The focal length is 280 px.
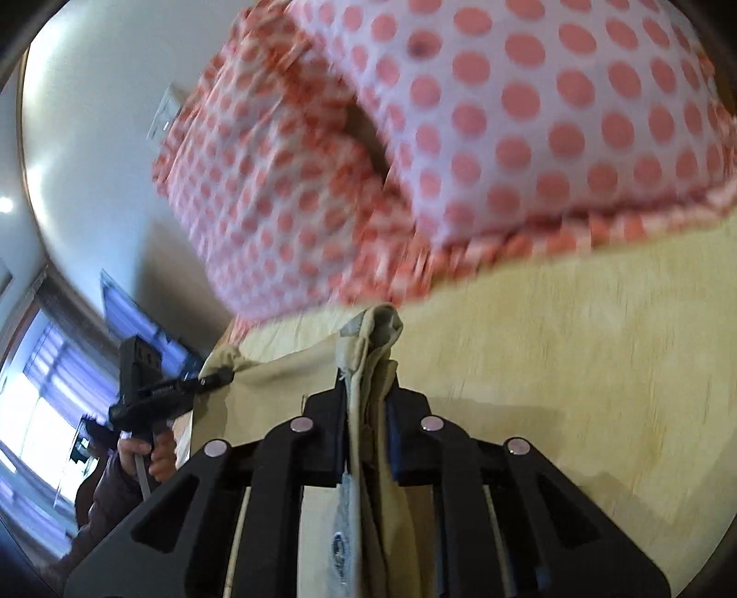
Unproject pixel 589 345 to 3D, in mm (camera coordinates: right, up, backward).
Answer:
(133, -26, -129)

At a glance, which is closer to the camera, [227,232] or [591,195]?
[591,195]

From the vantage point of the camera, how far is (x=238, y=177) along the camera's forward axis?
34.7 cm

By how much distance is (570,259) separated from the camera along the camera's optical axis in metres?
0.175

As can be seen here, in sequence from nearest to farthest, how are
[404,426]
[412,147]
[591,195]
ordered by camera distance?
[404,426]
[591,195]
[412,147]

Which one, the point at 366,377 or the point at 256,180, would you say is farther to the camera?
the point at 256,180

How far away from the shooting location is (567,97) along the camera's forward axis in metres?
0.116

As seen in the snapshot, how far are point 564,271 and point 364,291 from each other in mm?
209

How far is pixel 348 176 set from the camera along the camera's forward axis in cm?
32.9

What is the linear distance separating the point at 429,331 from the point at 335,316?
0.157 m

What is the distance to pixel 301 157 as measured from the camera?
0.308m

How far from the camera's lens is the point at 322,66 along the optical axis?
257 mm

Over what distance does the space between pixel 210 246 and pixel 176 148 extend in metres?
0.239

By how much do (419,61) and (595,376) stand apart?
24.6 centimetres

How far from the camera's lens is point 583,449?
0.097 meters

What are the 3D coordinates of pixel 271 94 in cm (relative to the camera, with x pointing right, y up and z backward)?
(-12.2, 26.3, -27.1)

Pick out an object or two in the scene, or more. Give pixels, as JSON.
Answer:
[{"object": "pants", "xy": [277, 382]}, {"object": "bright window", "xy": [32, 391]}]

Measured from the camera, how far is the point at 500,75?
132mm
